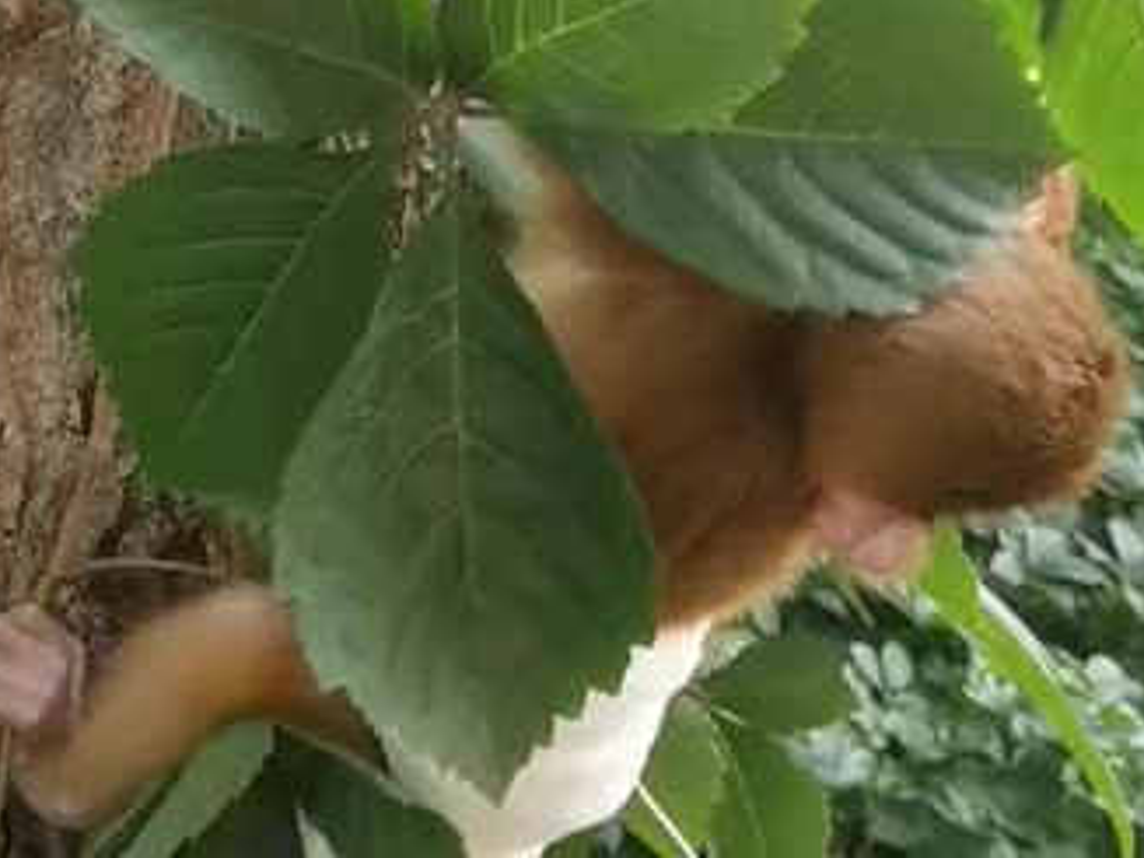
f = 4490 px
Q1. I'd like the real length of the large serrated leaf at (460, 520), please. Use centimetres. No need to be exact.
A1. 10 cm

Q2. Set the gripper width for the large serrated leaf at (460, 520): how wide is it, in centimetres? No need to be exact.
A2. 6 cm

